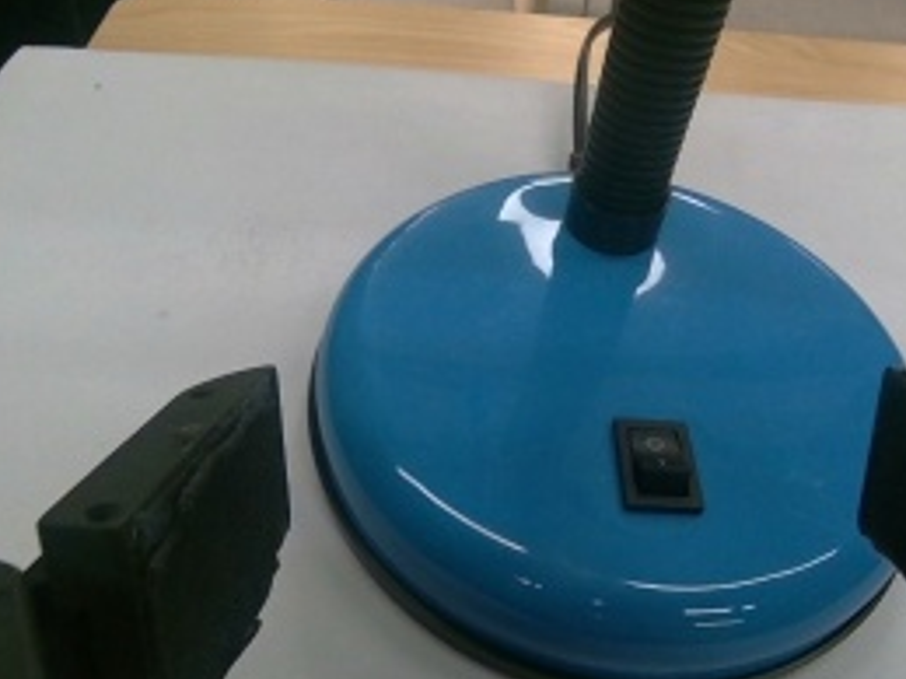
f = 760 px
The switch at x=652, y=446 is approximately 0.6 inches in width.
